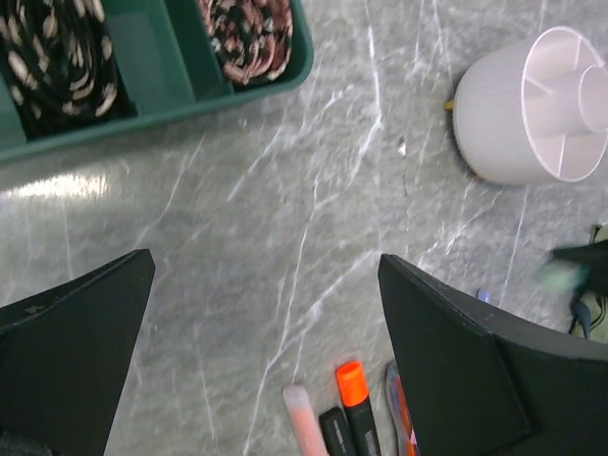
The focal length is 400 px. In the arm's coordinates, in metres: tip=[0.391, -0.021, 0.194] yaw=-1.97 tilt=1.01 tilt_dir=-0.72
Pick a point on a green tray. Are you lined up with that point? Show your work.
Green tray: pixel (173, 79)
Spot straight below the gripper: (170, 246)
Offset right in the image ≈ -0.002 m
Offset up in the image ≈ 0.131 m
Image right, in the arm's axes = (cos(yaw), sin(yaw)) = (cos(-1.97), sin(-1.97)) = (-0.389, -0.921)
Image up, in the arm's axes = (-sin(yaw), cos(yaw)) = (0.921, -0.389)
Move = offset right × image right + offset up × image up = -0.002 × (-0.389, -0.921) + 0.131 × (0.921, -0.389) = (0.121, -0.049) m
New position = tip + move = (0.391, -0.021) + (0.121, -0.049) = (0.512, -0.070) m
Length of the move = √(0.121² + (-0.049)²) = 0.131 m
Lined up (within 0.02 m)? 0.131 ≥ 0.02, so no
